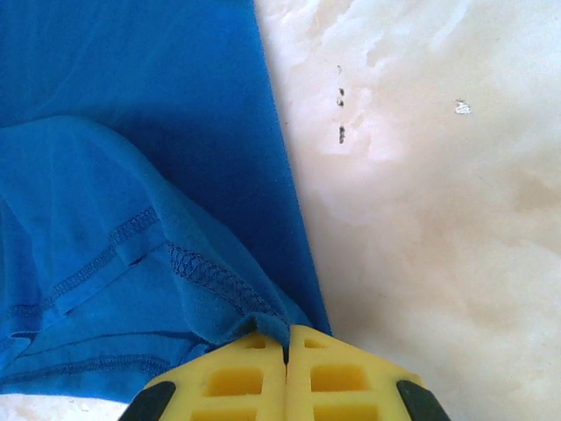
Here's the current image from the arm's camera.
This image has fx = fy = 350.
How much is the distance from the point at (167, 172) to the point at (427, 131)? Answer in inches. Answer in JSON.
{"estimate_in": 4.7}
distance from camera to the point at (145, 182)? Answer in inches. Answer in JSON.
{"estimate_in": 5.9}
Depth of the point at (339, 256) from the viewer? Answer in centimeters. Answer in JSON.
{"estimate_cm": 12.3}
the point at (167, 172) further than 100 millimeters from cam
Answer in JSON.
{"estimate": true}
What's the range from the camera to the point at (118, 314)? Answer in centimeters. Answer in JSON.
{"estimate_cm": 18.7}
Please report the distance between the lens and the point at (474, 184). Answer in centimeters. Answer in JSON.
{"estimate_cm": 10.2}
